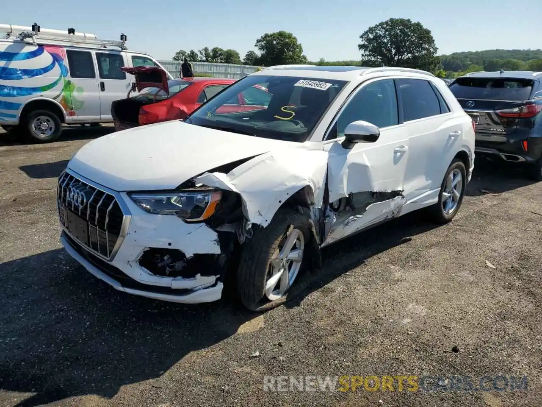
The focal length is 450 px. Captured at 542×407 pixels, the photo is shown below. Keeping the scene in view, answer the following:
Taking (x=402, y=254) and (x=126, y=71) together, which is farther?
(x=126, y=71)

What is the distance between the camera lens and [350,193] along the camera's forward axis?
3748 mm

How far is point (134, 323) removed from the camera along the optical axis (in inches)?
125

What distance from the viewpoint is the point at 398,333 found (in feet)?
10.8

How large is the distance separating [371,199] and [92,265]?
2.37m

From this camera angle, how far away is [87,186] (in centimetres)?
306

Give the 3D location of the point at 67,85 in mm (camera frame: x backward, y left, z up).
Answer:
(-9453, 4285, 2478)

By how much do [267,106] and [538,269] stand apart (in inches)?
122

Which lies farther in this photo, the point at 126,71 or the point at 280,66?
the point at 126,71

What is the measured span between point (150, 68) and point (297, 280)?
5.24 m

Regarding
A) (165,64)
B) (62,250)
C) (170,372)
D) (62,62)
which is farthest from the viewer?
(165,64)

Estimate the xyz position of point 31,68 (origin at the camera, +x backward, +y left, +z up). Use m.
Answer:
(-8.86, 4.72, 2.65)

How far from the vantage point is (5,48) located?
27.8ft

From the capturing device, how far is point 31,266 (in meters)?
3.91

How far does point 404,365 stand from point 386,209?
1.70 metres

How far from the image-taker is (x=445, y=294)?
12.8ft

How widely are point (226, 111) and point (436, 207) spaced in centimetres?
272

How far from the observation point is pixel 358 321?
3.38 metres

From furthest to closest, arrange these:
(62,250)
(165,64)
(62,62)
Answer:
(165,64) > (62,62) > (62,250)

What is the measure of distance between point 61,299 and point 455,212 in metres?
4.56

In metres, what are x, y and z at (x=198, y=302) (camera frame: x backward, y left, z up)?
(-2.92, 0.47, -0.64)

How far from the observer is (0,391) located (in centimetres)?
249

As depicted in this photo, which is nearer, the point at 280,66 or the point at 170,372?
the point at 170,372
